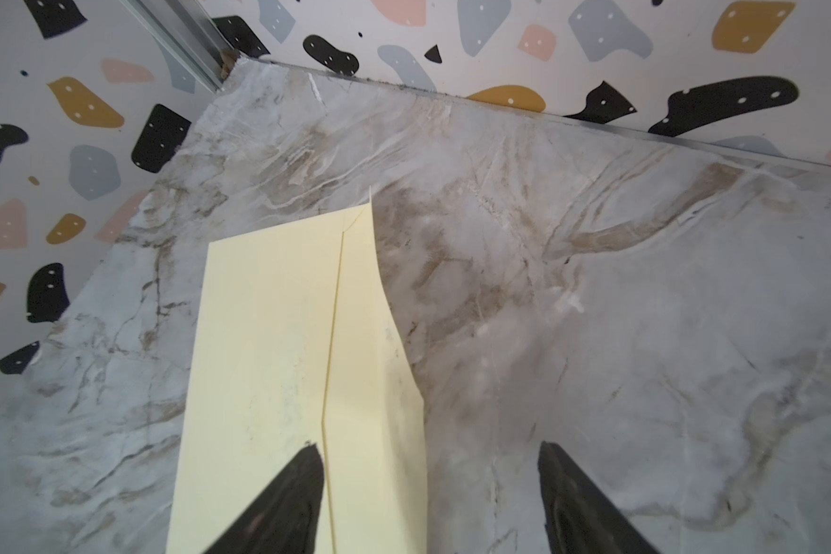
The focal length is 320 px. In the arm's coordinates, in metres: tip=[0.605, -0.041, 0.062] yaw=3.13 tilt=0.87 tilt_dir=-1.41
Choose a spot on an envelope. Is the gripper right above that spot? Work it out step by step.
Envelope: pixel (304, 417)
Going straight down, the gripper lands at: (450, 455)
Gap right in the picture ≈ -0.071 m
Gap up in the picture ≈ 0.015 m
Picture right, in the arm's axes = (cos(yaw), sin(yaw)) = (cos(3.13), sin(3.13)) = (-1.000, 0.012)
Picture up, in the arm's axes = (-sin(yaw), cos(yaw)) = (-0.012, -1.000)
Move = gap right · picture right + gap up · picture up = -0.071 · (-1.000, 0.012) + 0.015 · (-0.012, -1.000) = (0.071, -0.016) m
New position = tip + move = (0.605, -0.041) + (0.071, -0.016) = (0.676, -0.057) m
Length of the move = √(0.071² + (-0.016)²) = 0.073 m
Lined up (within 0.02 m)? 0.073 ≥ 0.02, so no
